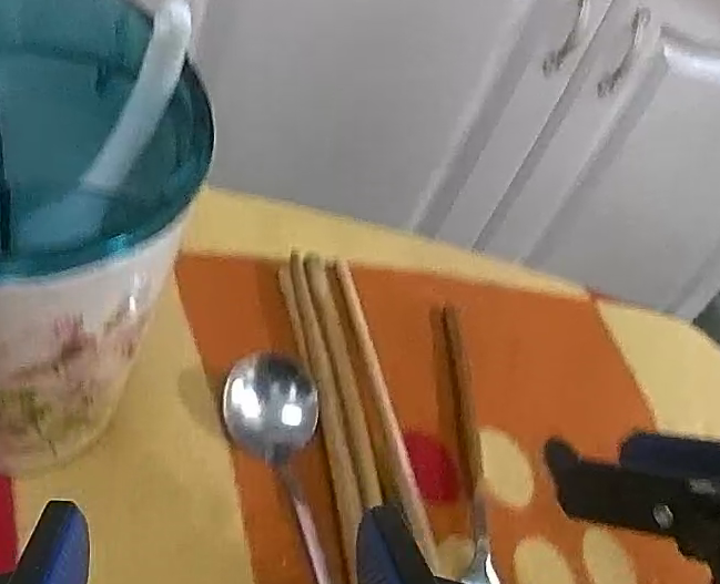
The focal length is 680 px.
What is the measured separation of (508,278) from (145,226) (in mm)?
288

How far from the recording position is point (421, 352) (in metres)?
0.335

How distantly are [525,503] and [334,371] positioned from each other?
10.6 centimetres

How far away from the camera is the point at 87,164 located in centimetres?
21.6

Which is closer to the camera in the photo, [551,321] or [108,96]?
[108,96]

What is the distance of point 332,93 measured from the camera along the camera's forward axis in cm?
64.9

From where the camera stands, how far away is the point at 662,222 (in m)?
0.841

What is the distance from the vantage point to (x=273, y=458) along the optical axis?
26.0 centimetres

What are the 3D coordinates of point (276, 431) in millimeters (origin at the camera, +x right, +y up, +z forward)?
(-31, -53, 257)

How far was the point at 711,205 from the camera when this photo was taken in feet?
2.725

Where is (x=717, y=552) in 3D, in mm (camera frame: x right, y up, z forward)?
(91, -59, 143)

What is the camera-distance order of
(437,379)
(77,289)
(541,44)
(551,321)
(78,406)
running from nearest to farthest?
(77,289), (78,406), (437,379), (551,321), (541,44)

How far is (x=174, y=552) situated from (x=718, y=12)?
0.726 meters

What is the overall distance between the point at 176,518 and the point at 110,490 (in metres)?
0.026

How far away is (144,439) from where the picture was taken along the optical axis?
0.247 metres

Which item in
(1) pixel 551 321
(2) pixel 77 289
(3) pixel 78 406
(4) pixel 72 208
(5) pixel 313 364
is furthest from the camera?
(1) pixel 551 321

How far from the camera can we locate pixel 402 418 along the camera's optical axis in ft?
0.990

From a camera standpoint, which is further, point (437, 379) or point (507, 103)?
point (507, 103)

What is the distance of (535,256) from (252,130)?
40.0 cm

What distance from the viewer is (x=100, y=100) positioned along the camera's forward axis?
0.701 feet

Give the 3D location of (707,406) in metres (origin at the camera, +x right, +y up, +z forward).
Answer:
(0.234, -0.067, 0.408)

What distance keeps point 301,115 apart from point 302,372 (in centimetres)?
44.3

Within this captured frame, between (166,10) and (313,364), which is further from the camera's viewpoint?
(313,364)
